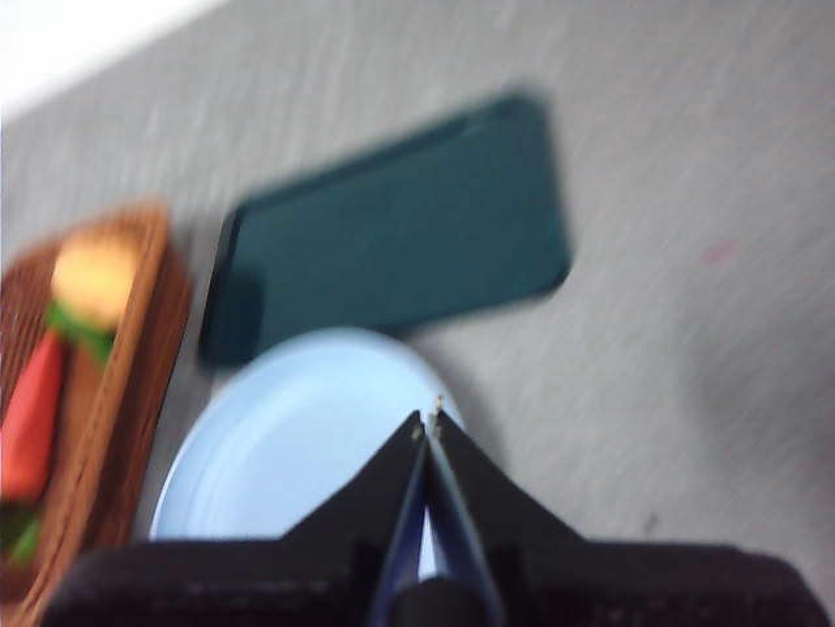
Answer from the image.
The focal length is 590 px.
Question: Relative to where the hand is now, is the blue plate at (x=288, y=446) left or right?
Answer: Left

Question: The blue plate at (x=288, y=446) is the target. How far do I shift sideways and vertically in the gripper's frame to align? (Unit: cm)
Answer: Left by 8.4cm, down by 13.0cm

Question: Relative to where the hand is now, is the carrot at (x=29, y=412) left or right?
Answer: Left

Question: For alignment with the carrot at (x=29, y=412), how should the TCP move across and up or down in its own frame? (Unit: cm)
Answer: Left by 29.9cm, down by 15.8cm

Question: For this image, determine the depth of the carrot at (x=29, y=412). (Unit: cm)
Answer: 44.3cm

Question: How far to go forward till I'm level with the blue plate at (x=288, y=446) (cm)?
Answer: 19.6cm

